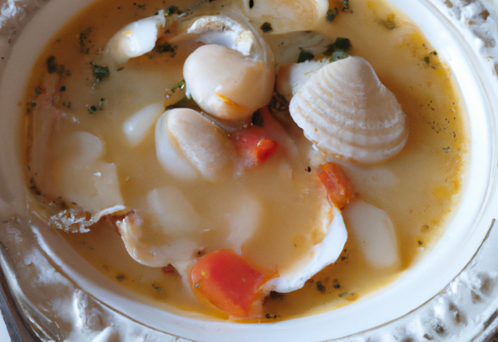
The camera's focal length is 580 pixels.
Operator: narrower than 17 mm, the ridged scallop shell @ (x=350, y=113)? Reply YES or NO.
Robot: NO
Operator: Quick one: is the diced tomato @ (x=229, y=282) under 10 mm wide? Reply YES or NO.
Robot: NO
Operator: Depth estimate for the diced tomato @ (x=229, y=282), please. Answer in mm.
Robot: 193 mm
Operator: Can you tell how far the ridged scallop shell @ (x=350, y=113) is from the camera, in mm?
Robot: 195 mm
